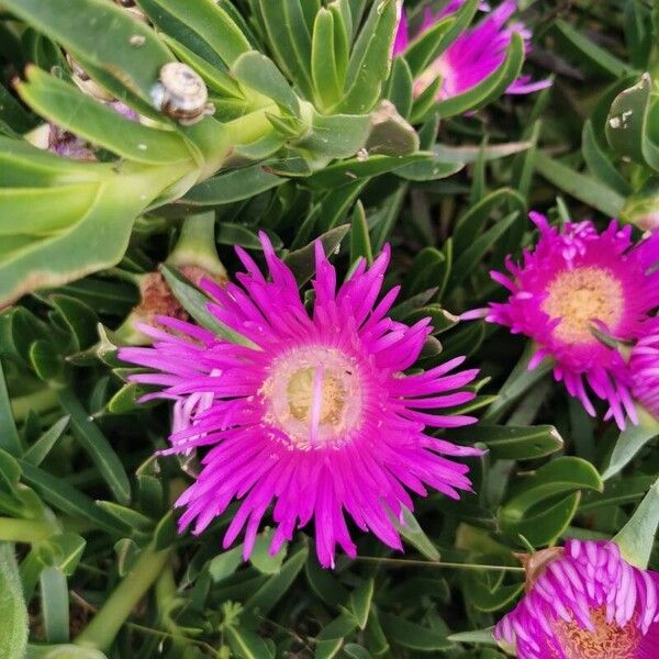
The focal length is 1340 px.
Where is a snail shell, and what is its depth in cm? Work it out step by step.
Pixel: (181, 93)
Endpoints: (162, 68), (201, 119)
Span in pixels = √((201 − 162)² + (119 − 68)²) = 64 px
True span ≈ 1.3 cm
Depth = focal length × true span / span in pixels = 1340 × 1.3 / 64 = 27.2 cm
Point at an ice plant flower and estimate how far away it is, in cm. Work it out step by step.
Pixel: (308, 405)
Endpoints: (143, 330), (469, 484)
Span in pixels = √((469 − 143)² + (484 − 330)²) = 361 px
True span ≈ 8.9 cm
Depth = focal length × true span / span in pixels = 1340 × 8.9 / 361 = 33.0 cm
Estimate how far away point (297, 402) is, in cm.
34.8
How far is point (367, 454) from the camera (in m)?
0.33
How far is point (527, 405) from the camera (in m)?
0.39
